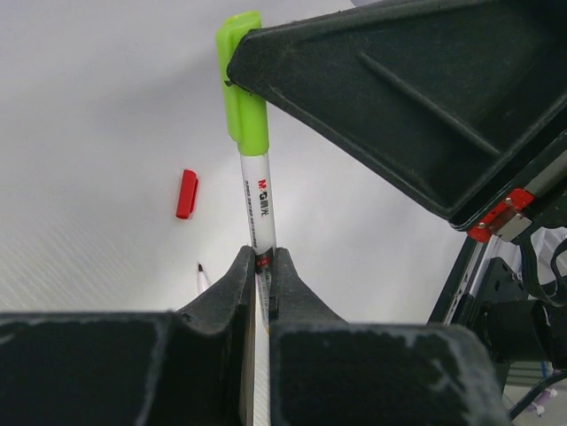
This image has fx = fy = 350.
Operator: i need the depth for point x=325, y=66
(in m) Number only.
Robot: 0.094
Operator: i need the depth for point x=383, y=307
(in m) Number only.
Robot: 0.353
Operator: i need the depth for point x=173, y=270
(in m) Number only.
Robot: 0.271
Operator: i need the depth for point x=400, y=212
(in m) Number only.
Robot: 0.410
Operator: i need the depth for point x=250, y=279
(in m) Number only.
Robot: 0.109
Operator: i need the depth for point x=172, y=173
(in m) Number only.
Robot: 0.296
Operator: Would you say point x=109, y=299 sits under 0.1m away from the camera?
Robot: No
